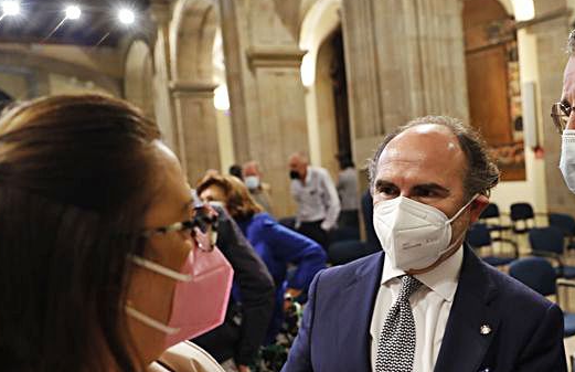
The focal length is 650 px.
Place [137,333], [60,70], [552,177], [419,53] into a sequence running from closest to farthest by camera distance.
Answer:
[137,333] → [419,53] → [552,177] → [60,70]

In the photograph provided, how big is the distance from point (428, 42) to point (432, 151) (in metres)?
6.49

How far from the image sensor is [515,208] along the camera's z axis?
945 centimetres

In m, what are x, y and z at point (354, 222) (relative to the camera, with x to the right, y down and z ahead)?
(1.05, 0.57, 10.00)

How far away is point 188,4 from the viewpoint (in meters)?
13.9

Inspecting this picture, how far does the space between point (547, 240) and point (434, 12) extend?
3.17m

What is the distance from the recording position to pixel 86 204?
90cm

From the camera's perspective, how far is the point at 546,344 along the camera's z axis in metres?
1.50

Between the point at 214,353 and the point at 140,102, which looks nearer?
the point at 214,353

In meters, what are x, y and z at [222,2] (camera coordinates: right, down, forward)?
(-1.11, -3.24, 11.98)

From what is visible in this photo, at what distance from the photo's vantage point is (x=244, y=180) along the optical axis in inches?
346

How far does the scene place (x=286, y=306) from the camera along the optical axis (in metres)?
3.85

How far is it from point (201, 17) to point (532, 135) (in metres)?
7.62

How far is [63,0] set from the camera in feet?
48.8

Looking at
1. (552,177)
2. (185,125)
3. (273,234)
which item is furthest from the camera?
(185,125)

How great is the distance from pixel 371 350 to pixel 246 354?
1.74 m

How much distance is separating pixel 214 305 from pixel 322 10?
48.0 feet

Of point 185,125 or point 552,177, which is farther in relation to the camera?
point 185,125

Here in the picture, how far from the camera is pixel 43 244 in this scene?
87cm

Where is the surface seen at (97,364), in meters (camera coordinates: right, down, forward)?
(-0.25, 0.24, 0.91)

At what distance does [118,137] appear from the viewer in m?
0.95

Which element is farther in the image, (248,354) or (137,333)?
(248,354)

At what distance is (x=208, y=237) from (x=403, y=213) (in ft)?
2.11
